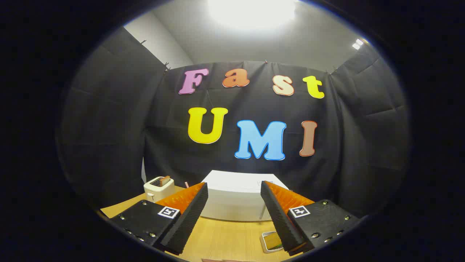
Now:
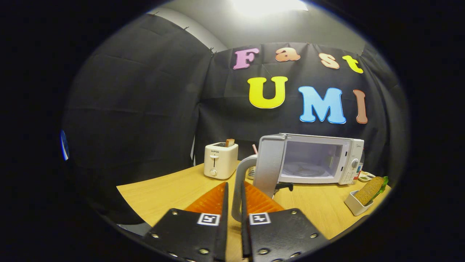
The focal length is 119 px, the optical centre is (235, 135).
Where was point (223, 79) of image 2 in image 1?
[167, 105]
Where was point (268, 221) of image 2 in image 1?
on the gripper
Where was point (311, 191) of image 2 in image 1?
[231, 228]
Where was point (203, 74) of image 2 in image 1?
[151, 97]
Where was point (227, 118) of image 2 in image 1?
[167, 148]
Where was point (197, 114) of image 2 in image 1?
[143, 141]
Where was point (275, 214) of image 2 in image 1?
on the gripper
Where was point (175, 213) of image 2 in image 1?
on the gripper
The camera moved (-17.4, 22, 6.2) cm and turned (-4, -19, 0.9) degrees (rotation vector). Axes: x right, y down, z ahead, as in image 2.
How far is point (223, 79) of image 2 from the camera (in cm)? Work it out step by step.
Same point in image 1: (167, 105)
Lens distortion: too large to triangulate
Depth by eye ≈ 97.8 cm
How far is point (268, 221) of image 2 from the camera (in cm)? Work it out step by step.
Same point in image 1: it moves with the camera, so can't triangulate
Depth by eye ≈ 5.6 cm
